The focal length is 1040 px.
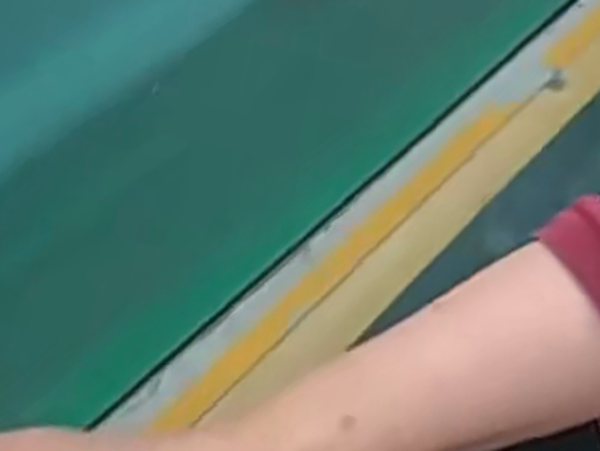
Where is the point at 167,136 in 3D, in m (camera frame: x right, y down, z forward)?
(-0.082, -0.056, 0.651)

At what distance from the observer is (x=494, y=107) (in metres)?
0.581

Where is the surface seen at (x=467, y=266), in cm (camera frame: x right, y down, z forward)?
(8.3, 2.0, 52.0)

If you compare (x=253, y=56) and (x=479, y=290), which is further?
(x=253, y=56)

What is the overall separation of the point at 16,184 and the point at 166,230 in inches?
3.69

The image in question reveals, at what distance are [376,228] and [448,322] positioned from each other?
165 millimetres

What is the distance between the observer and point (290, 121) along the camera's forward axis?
669 millimetres

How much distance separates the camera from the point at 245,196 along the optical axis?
666 mm

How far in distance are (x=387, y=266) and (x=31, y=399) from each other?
8.60 inches

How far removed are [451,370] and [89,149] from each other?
33.9cm

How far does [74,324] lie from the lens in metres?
0.618

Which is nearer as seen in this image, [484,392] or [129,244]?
[484,392]

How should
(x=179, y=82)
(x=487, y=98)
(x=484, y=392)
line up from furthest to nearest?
(x=179, y=82) → (x=487, y=98) → (x=484, y=392)

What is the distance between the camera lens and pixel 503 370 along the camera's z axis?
36.9 cm

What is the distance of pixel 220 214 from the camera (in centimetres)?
66.1

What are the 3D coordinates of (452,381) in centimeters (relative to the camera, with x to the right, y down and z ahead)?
(5.3, 5.4, 36.3)

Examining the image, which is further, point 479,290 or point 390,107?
point 390,107

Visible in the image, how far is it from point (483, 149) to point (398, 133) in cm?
12.6

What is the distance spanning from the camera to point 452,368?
1.194 feet

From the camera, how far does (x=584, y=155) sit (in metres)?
0.551

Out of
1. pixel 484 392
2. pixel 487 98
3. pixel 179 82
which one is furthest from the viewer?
pixel 179 82

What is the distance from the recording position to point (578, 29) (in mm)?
624

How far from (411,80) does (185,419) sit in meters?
0.303
